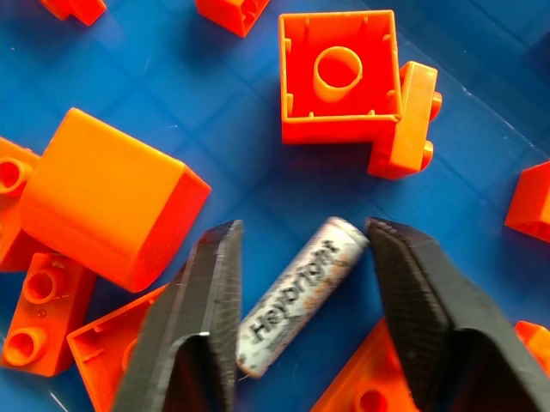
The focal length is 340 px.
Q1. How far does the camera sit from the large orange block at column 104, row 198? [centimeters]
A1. 8.5 centimeters.

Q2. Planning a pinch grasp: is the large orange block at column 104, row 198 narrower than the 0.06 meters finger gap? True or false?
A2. True.

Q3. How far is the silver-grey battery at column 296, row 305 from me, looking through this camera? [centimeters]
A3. 9.3 centimeters.

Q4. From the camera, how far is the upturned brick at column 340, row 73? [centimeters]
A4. 10.2 centimeters.

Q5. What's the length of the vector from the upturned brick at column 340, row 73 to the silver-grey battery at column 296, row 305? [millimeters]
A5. 70 millimeters.

